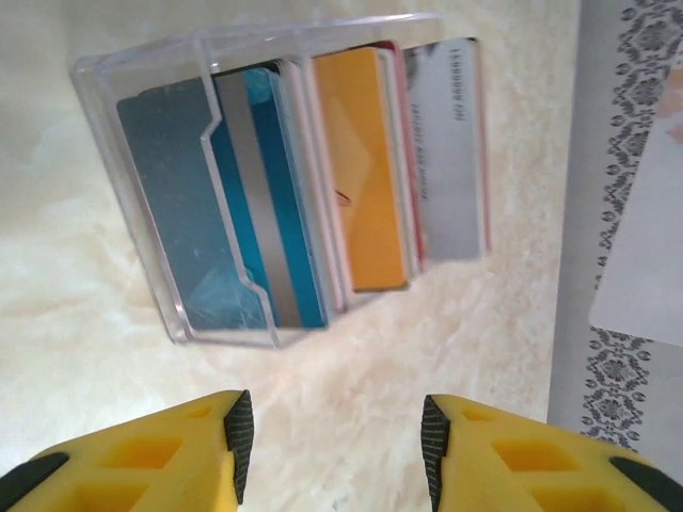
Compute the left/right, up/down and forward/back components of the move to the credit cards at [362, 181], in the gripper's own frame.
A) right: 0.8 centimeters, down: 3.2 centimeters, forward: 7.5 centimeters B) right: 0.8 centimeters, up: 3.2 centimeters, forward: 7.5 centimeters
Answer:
B
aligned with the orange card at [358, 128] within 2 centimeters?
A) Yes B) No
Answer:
B
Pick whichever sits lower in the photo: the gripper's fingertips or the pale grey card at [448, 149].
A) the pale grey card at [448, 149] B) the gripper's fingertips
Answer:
B
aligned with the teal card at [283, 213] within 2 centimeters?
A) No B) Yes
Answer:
A
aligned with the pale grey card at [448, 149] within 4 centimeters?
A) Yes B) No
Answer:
B
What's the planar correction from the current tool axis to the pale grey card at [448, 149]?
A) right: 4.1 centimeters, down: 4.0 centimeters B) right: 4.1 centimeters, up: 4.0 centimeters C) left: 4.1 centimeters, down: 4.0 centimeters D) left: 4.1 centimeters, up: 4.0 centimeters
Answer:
B
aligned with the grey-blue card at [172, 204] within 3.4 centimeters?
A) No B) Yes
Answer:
A
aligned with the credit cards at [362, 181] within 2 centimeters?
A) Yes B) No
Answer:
B
